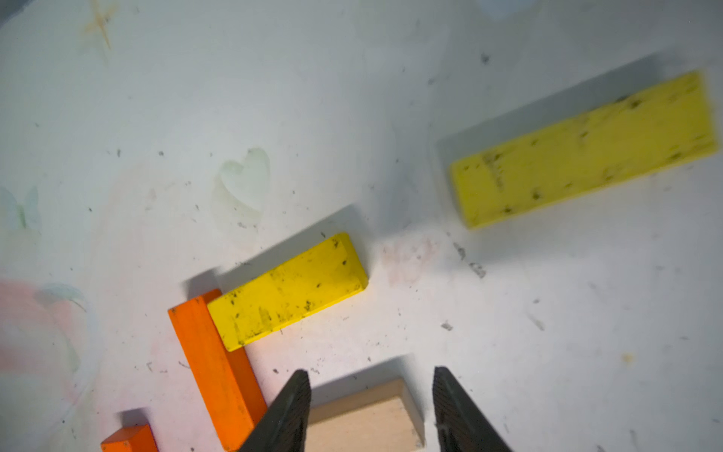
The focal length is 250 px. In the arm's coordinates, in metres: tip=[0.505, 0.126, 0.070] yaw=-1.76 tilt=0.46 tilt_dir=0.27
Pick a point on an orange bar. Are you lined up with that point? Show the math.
Orange bar: at (222, 369)
Where the gripper would land: (384, 328)
Error right in the picture ≈ -0.093 m
Error up in the picture ≈ -0.028 m
Picture right, in the arm's axes = (cos(yaw), sin(yaw)) = (cos(-1.76), sin(-1.76)) = (-0.188, -0.982)
Picture up, in the arm's axes = (-sin(yaw), cos(yaw)) = (0.982, -0.188)
Move = error right × picture right + error up × picture up = -0.093 × (-0.188, -0.982) + (-0.028) × (0.982, -0.188) = (-0.010, 0.097) m
Goal = tip + move = (0.505, 0.126) + (-0.010, 0.097) = (0.495, 0.223) m
Length of the move = √((-0.010)² + 0.097²) = 0.098 m
Lined up (within 0.02 m)? 0.098 ≥ 0.02, so no
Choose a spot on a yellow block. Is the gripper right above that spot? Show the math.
Yellow block: at (651, 130)
Where the gripper would land: (384, 328)
Error right in the picture ≈ 0.102 m
Error up in the picture ≈ 0.088 m
Picture right, in the arm's axes = (cos(yaw), sin(yaw)) = (cos(-1.76), sin(-1.76)) = (-0.188, -0.982)
Picture up, in the arm's axes = (-sin(yaw), cos(yaw)) = (0.982, -0.188)
Move = error right × picture right + error up × picture up = 0.102 × (-0.188, -0.982) + 0.088 × (0.982, -0.188) = (0.067, -0.117) m
Goal = tip + move = (0.505, 0.126) + (0.067, -0.117) = (0.572, 0.009) m
Length of the move = √(0.067² + (-0.117)²) = 0.135 m
Lined up (within 0.02 m)? 0.135 ≥ 0.02, so no
